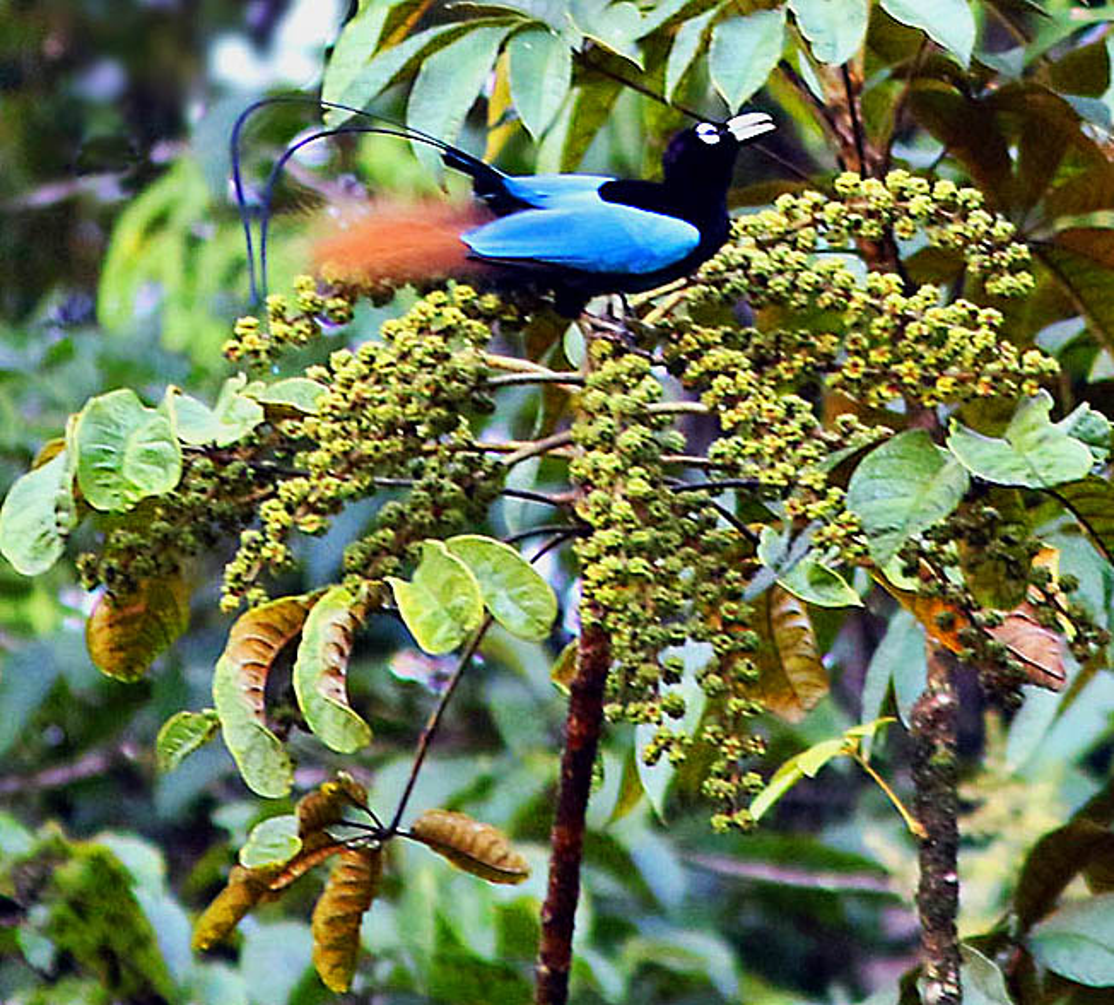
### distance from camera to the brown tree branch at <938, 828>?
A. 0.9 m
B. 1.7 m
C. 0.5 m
B

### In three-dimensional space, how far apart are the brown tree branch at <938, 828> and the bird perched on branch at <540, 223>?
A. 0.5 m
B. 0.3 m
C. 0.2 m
A

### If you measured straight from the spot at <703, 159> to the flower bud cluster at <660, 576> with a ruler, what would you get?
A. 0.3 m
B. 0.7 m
A

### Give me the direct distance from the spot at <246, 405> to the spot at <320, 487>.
0.1 m.

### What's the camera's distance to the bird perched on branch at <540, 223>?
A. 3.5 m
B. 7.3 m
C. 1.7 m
C

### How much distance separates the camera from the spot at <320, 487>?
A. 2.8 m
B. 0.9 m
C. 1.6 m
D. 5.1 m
C

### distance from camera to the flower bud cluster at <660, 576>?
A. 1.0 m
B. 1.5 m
B

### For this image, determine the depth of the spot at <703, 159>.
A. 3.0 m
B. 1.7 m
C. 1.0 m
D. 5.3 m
B

